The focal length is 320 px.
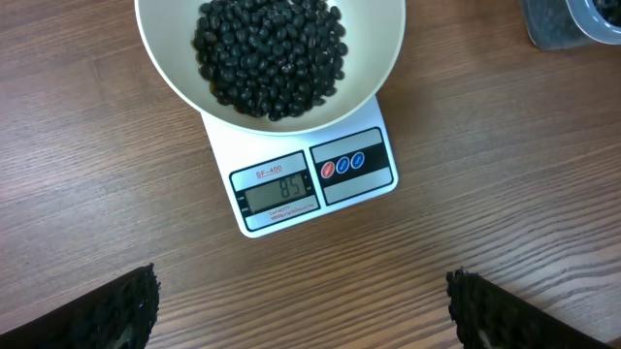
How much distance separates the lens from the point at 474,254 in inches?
12.73

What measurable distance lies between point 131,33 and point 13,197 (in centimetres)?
17.4

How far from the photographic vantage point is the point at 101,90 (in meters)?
0.276

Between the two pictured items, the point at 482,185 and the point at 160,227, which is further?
the point at 482,185

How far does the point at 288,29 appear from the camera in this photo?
24.7cm

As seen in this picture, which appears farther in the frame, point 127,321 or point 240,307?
point 240,307

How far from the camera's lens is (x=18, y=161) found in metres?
0.267

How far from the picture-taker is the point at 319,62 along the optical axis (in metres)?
0.253

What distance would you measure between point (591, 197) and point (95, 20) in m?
0.527

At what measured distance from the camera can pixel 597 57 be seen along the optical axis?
13.53 inches

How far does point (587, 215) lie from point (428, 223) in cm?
18.6

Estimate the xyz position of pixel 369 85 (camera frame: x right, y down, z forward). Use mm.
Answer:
(39, -61, 214)

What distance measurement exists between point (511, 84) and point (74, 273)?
0.461 m

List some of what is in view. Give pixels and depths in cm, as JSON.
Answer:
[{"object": "white bowl", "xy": [383, 58], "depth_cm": 21.4}, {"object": "scale", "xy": [361, 189], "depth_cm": 29.0}]

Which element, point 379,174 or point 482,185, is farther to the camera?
point 482,185

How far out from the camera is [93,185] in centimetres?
27.5

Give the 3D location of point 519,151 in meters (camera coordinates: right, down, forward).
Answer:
(0.220, -0.025, 0.330)

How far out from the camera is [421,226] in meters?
0.316
